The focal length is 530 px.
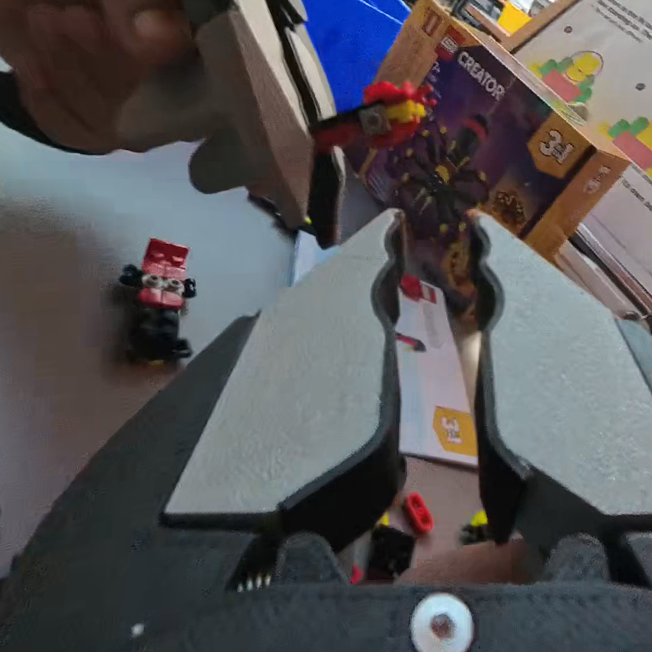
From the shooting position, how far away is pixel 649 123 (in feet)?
1.07

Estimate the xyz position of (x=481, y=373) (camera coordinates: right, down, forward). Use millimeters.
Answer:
(26, 7, 82)

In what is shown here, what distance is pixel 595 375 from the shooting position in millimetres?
77

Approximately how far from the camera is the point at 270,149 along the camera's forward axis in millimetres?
154

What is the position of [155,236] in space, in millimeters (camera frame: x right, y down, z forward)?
(-76, -45, 272)

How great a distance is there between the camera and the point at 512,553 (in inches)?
7.39

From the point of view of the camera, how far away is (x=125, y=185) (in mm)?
289

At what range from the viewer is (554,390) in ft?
0.25

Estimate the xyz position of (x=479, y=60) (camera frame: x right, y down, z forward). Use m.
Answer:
(0.100, -0.172, 0.310)

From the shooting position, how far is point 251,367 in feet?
0.29

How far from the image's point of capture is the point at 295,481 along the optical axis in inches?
2.84

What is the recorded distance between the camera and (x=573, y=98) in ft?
1.20
